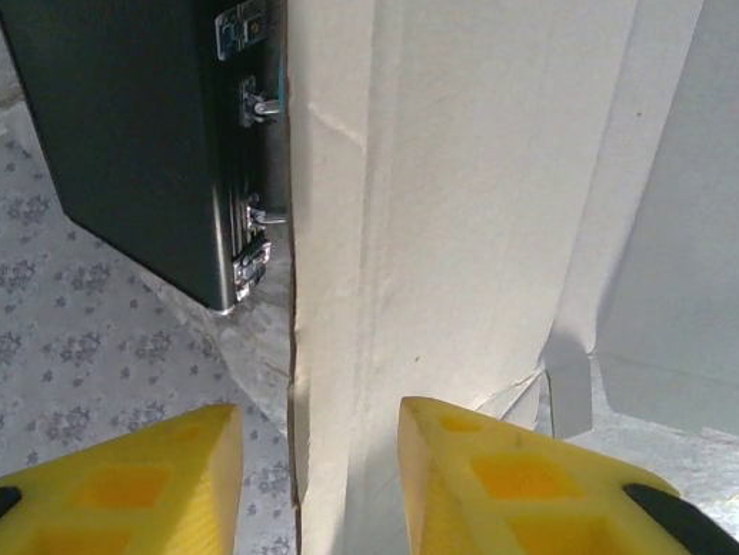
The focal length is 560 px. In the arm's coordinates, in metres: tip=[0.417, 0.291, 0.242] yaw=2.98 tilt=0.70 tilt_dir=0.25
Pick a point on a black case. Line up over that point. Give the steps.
Black case: pixel (133, 26)
Where the gripper would land: (601, 77)
Error right in the image ≈ -0.239 m
Error up in the image ≈ -0.031 m (measured parallel to the ground, though from here the point appears above the landing spot)
Image right, in the arm's axes = (cos(yaw), sin(yaw)) = (cos(2.98), sin(2.98)) = (-0.987, 0.161)
Image up, in the arm's axes = (-sin(yaw), cos(yaw)) = (-0.161, -0.987)
Move = error right × image right + error up × image up = -0.239 × (-0.987, 0.161) + (-0.031) × (-0.161, -0.987) = (0.241, -0.008) m
Goal = tip + move = (0.417, 0.291) + (0.241, -0.008) = (0.658, 0.283) m
Distance to move = √(0.241² + (-0.008)²) = 0.241 m
Lined up before the move (within 0.02 m)? 0.241 ≥ 0.02, so no
